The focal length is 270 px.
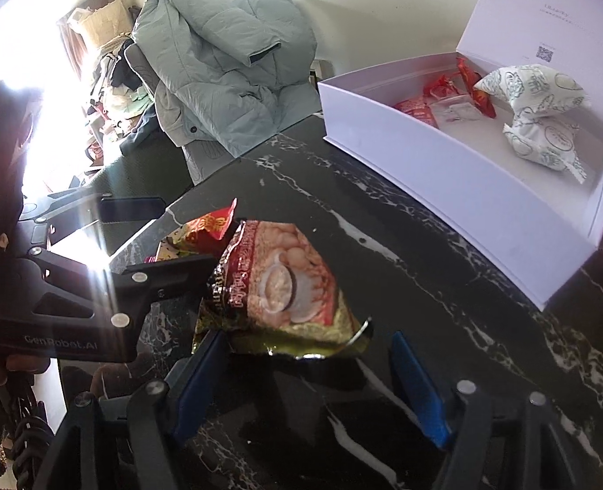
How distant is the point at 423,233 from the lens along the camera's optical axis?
0.159 m

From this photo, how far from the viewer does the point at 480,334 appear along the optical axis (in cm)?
11.4

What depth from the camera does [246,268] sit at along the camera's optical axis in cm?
10.7

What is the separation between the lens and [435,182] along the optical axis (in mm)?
151

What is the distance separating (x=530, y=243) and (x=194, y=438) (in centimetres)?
20.6

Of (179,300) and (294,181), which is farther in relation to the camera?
(294,181)

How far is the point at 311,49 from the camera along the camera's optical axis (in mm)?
649

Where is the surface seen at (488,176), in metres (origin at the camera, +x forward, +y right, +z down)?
(0.110, 0.093, -0.036)

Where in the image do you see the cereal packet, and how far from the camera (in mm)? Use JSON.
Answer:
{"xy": [277, 289], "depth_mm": 100}

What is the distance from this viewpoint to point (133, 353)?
0.082 m

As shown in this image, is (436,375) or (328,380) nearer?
(436,375)

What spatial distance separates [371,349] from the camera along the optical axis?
126mm

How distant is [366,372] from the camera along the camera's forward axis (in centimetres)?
11.9

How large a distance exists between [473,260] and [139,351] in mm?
224

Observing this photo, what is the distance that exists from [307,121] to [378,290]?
0.210m

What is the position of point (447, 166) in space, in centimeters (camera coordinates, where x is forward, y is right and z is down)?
(13.3, 8.2, -4.6)

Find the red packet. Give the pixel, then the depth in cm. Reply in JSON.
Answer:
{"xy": [206, 228], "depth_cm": 16.1}

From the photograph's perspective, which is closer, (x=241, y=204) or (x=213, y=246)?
(x=213, y=246)

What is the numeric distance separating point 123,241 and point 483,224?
105.9cm
